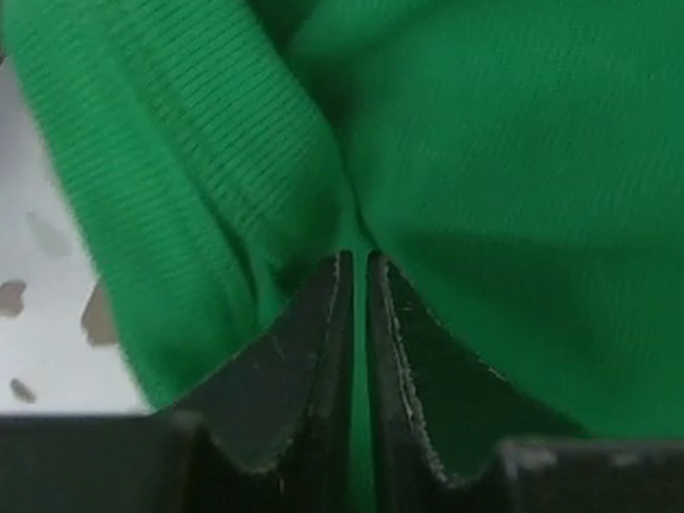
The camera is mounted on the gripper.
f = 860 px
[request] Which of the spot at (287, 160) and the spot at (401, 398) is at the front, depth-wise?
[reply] The spot at (401, 398)
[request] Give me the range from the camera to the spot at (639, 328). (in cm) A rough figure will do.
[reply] Roughly 15 centimetres
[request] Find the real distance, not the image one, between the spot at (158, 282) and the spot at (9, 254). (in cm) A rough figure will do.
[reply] Roughly 8 centimetres
